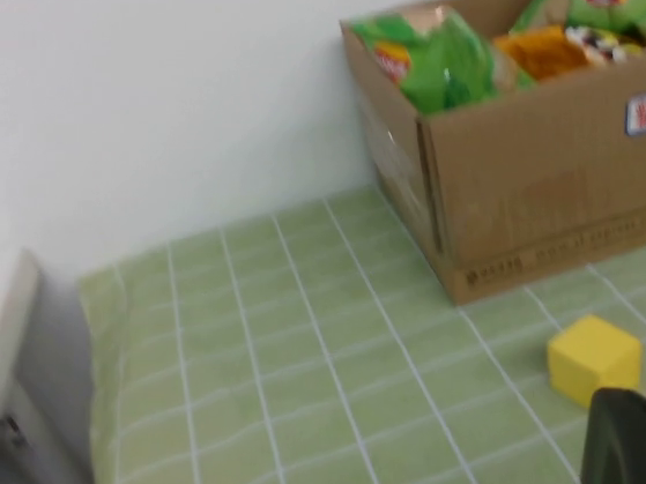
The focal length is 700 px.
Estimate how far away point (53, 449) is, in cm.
67.8
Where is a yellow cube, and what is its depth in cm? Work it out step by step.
Location: (592, 356)
Opposite edges: (550, 376), (638, 340)
Size in pixels = √((638 - 550)² + (376 - 340)²) = 95 px
Actual size ≈ 5.4 cm
Depth = focal length · actual size / size in pixels = 700 · 5.4 / 95 = 39.8 cm
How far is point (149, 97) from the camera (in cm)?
57.6
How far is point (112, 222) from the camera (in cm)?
63.3
